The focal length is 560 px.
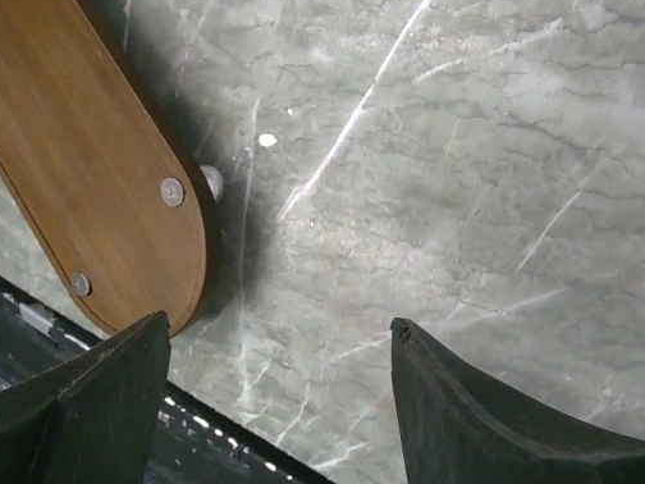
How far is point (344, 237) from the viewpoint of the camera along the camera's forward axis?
0.214 metres

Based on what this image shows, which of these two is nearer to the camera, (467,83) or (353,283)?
(467,83)

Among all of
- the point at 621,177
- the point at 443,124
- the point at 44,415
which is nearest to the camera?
the point at 44,415

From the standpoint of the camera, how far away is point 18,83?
0.251m

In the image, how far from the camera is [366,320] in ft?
0.711

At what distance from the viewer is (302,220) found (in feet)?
0.728

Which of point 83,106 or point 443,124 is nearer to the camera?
point 443,124

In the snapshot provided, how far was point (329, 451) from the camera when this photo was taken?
0.783 ft

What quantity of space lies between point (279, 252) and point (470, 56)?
0.341 feet

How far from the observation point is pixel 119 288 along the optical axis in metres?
0.243

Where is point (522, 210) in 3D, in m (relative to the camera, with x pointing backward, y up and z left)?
(-0.181, 0.010, -0.064)

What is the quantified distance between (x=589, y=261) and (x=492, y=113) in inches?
2.18

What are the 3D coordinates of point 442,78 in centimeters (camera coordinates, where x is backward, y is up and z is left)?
(-18.5, 5.3, -3.9)

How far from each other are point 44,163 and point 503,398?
23.6 centimetres

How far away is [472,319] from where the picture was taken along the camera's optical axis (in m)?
0.196

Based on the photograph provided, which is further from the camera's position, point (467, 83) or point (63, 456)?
point (467, 83)

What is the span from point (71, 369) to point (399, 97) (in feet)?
0.456

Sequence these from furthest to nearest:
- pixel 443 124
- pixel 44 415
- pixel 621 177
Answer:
pixel 443 124 → pixel 621 177 → pixel 44 415

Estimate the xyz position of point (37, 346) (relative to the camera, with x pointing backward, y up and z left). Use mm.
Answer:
(-332, -64, 176)

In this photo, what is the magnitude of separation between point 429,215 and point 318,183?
1.78 inches

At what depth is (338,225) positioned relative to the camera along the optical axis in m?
0.214

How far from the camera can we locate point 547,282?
0.182 metres

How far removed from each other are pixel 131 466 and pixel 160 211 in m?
0.126
